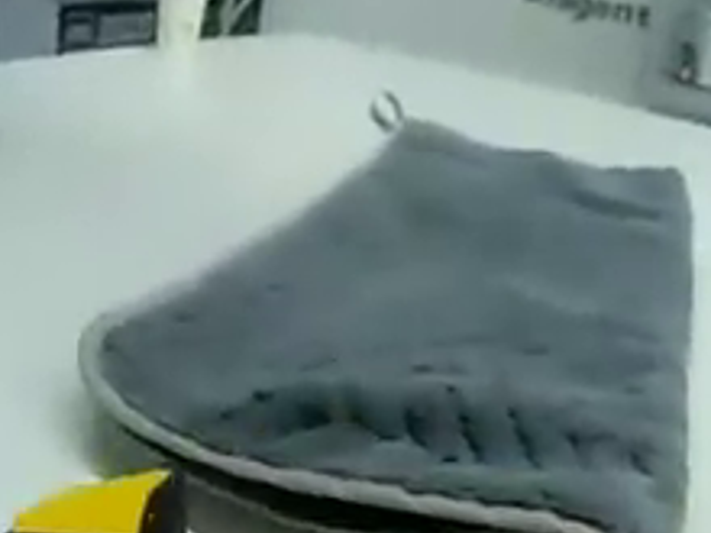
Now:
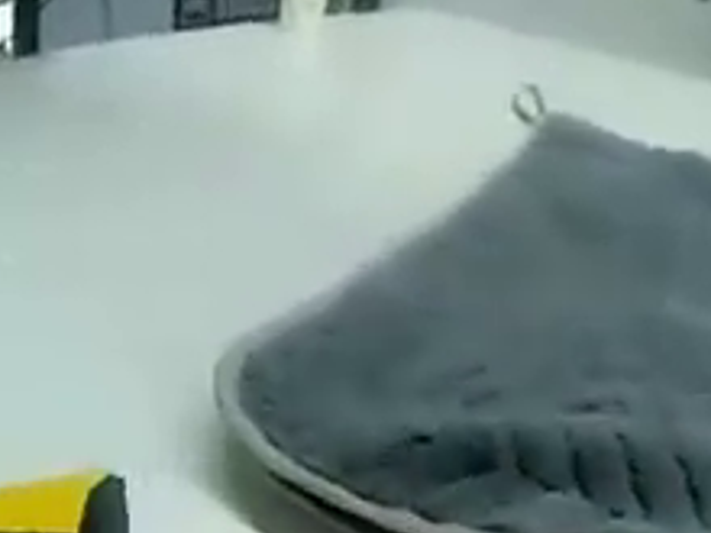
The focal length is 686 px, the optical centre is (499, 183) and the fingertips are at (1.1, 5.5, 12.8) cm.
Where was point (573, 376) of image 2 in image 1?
[417, 345]
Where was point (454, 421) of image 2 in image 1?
[294, 381]
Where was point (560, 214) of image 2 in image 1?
[415, 209]
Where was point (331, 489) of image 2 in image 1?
[180, 442]
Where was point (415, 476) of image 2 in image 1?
[257, 428]
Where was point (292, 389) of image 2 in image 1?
[147, 357]
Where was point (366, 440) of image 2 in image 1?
[213, 399]
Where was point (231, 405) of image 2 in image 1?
[94, 377]
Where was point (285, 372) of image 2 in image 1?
[141, 343]
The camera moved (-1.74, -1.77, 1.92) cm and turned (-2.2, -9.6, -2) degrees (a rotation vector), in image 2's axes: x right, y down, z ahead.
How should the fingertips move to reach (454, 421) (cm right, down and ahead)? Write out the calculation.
In image 1: (294, 381)
Lens distortion: large, but it mostly cancels out here
Without the rotation = (294, 381) rotated by (2.2, 9.6, 2) degrees = (410, 341)
Disparity in y = 341 - 421 = -80 px
Pixels from centre = 341 - 183 = 158 px
Depth = (focal length · move down - pixels from centre · move ahead) / disparity = (686 · (-1.77) - 158 · 1.92) / (-80) = (-1214.22 - 303.36) / (-80) = -1517.58 / (-80) = 19.0 cm
Right of the camera ≈ -1.3 cm
Down from the camera ≈ 6.9 cm
Offset = (right, down, depth) - fingertips = (-1.3, 6.9, 19.0) - (1.1, 5.5, 12.8) = (-2.4, 1.4, 6.2) cm
Would closing now pinch that exact spot? no
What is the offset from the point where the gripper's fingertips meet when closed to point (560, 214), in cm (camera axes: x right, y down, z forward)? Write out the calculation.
In image 1: (415, 209)
Lens distortion: small
Without the rotation = (415, 209) rotated by (2.2, 9.6, 2) degrees = (530, 182)
Disparity in y = 182 - 214 = -32 px
Pixels from centre = 182 - 183 = -1 px
Depth = (focal length · move down - pixels from centre · move ahead) / disparity = (686 · (-1.77) - (-1) · 1.92) / (-32) = (-1214.22 - (-1.92)) / (-32) = -1212.3 / (-32) = 37.9 cm
Right of the camera = (x - centre x) · depth / focal length = (560 - 499) · 37.9 / 686 = 3.4 cm
Down from the camera = (y - centre y) · depth / focal length = (214 - 183) · 37.9 / 686 = 1.7 cm
Offset = (right, down, depth) - fingertips = (3.4, 1.7, 37.9) - (1.1, 5.5, 12.8) = (2.3, -3.8, 25.1) cm
Would closing now pinch that exact spot? no
